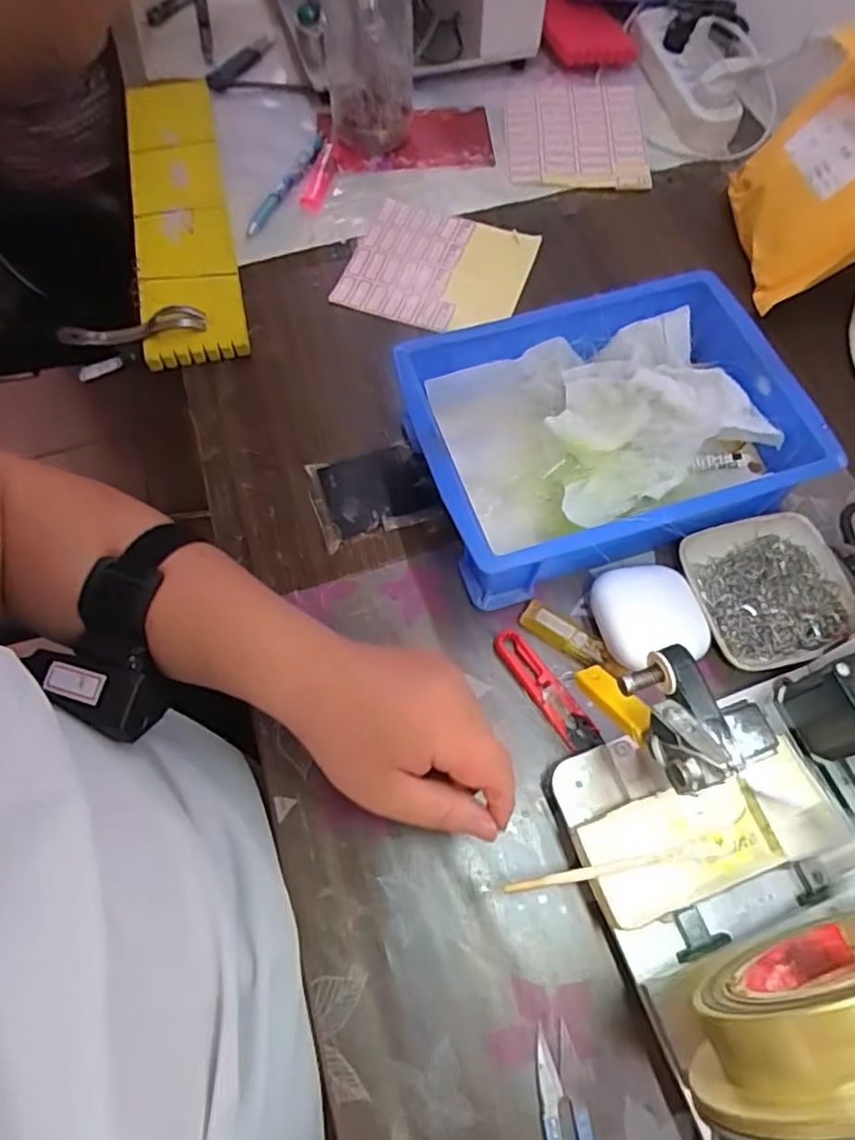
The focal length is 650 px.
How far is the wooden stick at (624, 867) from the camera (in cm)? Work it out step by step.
Endpoints: (502, 891), (708, 854)
Physical size ≈ 10.6 cm
Size in pixels = √((708 − 502)² + (891 − 854)²) = 209 px
Distance = focal length × physical size ÷ size in pixels = 650 × 10.6 ÷ 209 = 33.0 cm
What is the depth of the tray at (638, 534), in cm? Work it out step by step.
Endpoints: (434, 483), (778, 354)
Physical size ≈ 25.2 cm
Size in pixels = √((778 − 434)² + (483 − 354)²) = 367 px
Distance = focal length × physical size ÷ size in pixels = 650 × 25.2 ÷ 367 = 44.6 cm
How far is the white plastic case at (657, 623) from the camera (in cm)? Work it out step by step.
Endpoints: (593, 619), (706, 619)
Physical size ≈ 7.1 cm
Size in pixels = 706 − 593 = 113 px
Distance = focal length × physical size ÷ size in pixels = 650 × 7.1 ÷ 113 = 40.8 cm
